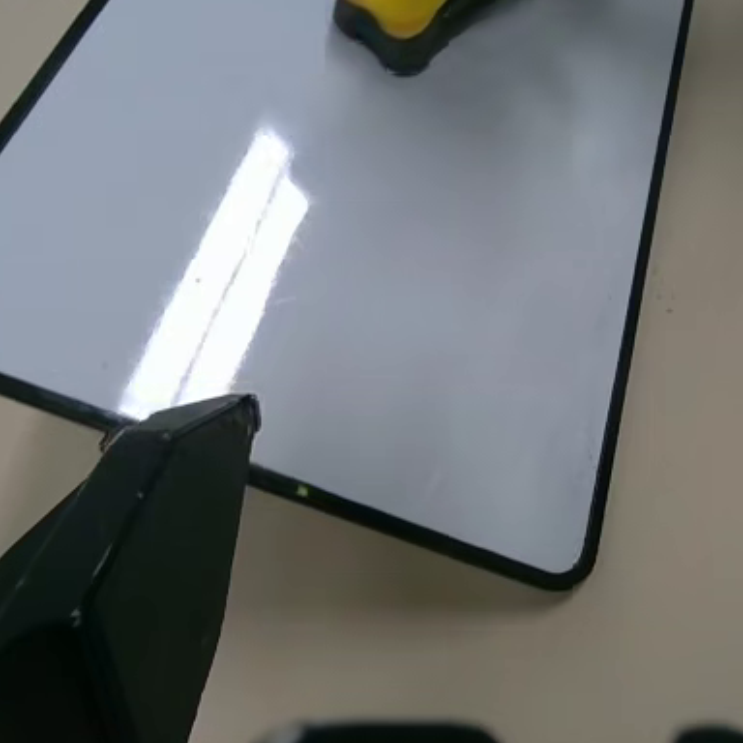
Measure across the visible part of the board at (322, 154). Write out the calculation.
True span ≈ 15.8 cm
Edges: (48, 58), (645, 269)
Apparent span = √((645 - 48)² + (269 - 58)²) = 633 px
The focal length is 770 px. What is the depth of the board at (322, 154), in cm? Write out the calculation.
Distance = focal length × true span / apparent span = 770 × 15.8 / 633 = 19.2 cm
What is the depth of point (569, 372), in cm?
19.6
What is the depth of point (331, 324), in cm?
17.4
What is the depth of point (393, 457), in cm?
16.8
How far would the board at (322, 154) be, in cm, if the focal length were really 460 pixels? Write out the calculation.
Distance = focal length × true span / apparent span = 460 × 15.8 / 633 = 11.5 cm
